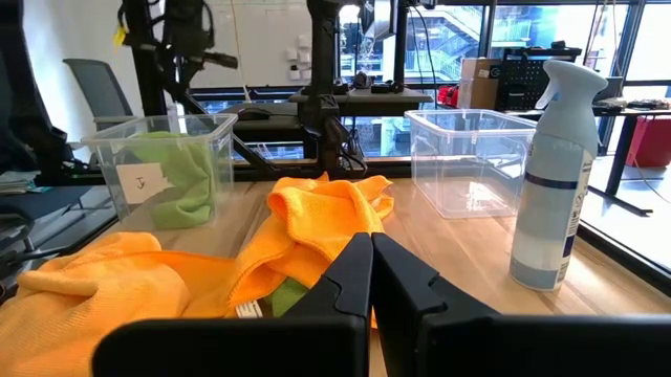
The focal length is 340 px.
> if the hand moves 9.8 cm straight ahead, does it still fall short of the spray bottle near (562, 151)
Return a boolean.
True
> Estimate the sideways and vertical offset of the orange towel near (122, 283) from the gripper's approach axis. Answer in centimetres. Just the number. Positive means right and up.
-20.4, -12.6
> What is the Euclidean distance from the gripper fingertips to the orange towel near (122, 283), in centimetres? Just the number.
28.4
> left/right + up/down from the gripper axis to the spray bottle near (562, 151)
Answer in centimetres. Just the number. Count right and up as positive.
20.4, -2.5
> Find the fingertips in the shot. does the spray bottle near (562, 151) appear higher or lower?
Higher
